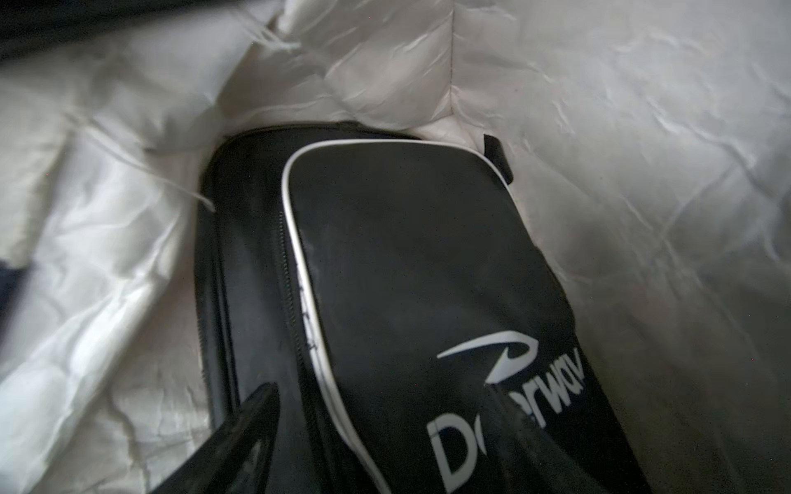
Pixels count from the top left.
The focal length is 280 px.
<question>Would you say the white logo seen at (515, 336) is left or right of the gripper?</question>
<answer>Right.</answer>
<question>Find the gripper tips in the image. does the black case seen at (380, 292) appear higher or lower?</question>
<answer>Higher.</answer>
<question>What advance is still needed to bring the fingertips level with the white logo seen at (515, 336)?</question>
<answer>1.4 in.</answer>
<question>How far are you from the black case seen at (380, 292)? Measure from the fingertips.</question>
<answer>1.5 in.</answer>
